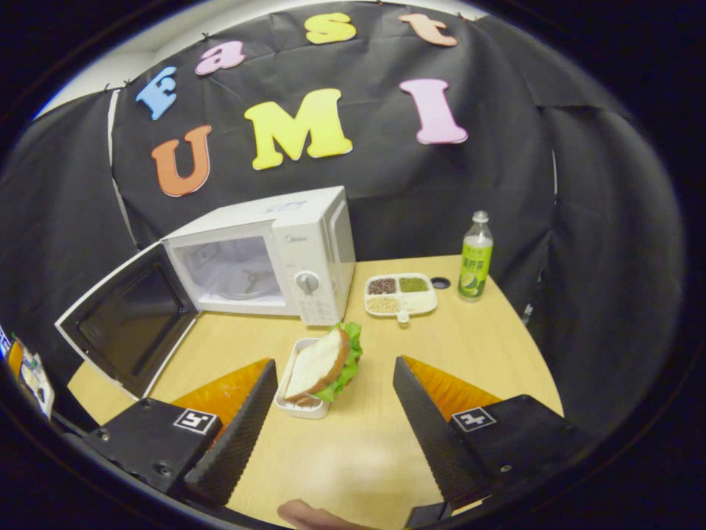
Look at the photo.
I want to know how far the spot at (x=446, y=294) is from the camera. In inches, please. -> The camera is 20.7 inches from the spot at (x=446, y=294).
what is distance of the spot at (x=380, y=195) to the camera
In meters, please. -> It's 0.735 meters away.
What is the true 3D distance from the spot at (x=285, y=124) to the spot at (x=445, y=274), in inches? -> I'd say 28.1 inches.
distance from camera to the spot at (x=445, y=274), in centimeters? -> About 61.3 centimeters.
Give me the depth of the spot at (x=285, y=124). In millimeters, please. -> 624 millimeters.
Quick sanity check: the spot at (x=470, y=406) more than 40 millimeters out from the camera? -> Yes.
